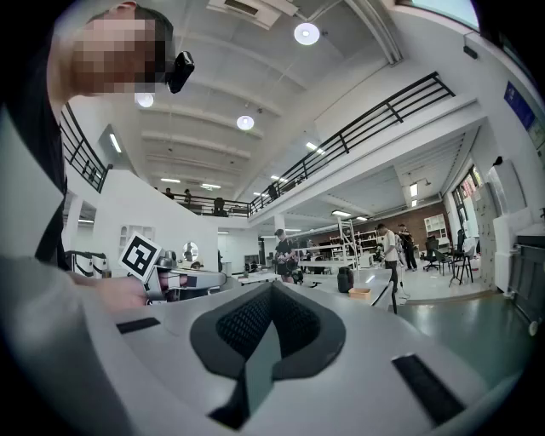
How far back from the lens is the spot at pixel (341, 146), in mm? 2522 millimetres.
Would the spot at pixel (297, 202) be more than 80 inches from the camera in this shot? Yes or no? Yes.
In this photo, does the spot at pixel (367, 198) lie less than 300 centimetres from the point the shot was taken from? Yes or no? No.
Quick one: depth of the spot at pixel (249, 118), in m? 3.200 metres.
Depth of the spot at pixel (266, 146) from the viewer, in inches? 204.1 inches.
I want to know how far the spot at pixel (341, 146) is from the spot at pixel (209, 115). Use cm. 468.5 centimetres.
